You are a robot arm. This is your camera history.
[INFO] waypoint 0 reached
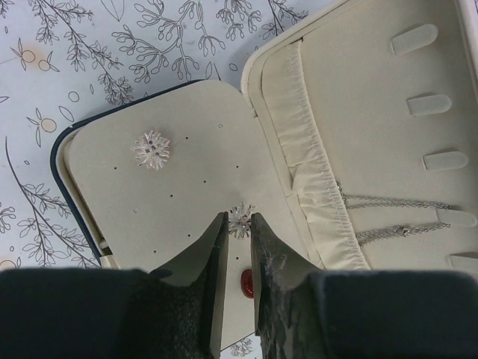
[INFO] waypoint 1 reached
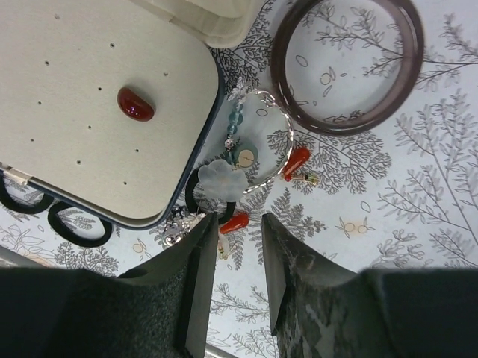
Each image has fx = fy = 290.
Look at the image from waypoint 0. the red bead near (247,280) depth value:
176 millimeters
